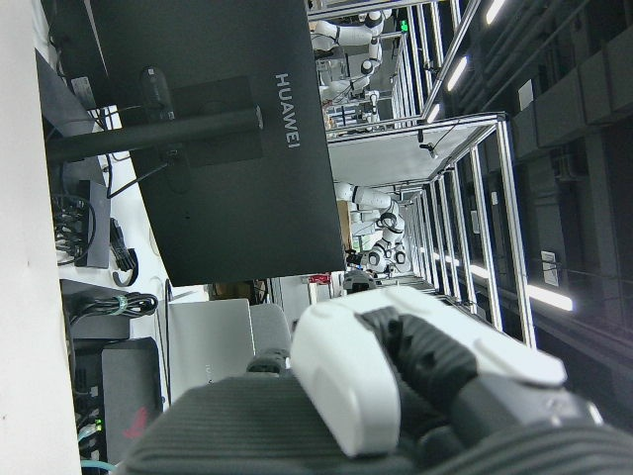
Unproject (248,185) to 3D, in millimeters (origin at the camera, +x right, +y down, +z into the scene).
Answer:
(-108, -86, 716)

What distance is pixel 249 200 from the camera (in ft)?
2.374

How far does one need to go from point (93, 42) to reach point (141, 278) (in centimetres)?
41.9

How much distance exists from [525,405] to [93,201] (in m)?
0.743

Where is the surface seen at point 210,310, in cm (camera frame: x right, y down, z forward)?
(-21.7, 14.0, 92.7)

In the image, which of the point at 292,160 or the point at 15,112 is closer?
the point at 15,112

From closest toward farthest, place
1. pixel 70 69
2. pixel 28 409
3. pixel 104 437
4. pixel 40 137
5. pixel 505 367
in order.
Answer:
1. pixel 505 367
2. pixel 28 409
3. pixel 40 137
4. pixel 104 437
5. pixel 70 69

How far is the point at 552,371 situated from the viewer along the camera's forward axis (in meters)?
0.084

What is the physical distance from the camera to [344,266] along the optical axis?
724 millimetres

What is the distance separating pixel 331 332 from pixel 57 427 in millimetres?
533

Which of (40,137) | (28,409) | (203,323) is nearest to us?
(28,409)

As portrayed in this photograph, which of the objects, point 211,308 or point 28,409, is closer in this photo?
point 28,409

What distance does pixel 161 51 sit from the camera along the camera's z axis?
673 mm

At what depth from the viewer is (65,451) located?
50.8 centimetres

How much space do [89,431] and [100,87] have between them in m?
0.549

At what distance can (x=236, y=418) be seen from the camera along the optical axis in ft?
0.310

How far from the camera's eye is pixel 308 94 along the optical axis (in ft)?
2.157

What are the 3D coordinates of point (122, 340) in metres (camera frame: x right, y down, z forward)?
(-0.314, 0.160, 0.735)

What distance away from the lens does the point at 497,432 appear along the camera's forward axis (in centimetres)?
7.2

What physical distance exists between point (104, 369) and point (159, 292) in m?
0.275

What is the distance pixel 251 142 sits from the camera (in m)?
0.690

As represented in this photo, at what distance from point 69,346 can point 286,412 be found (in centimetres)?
56.5
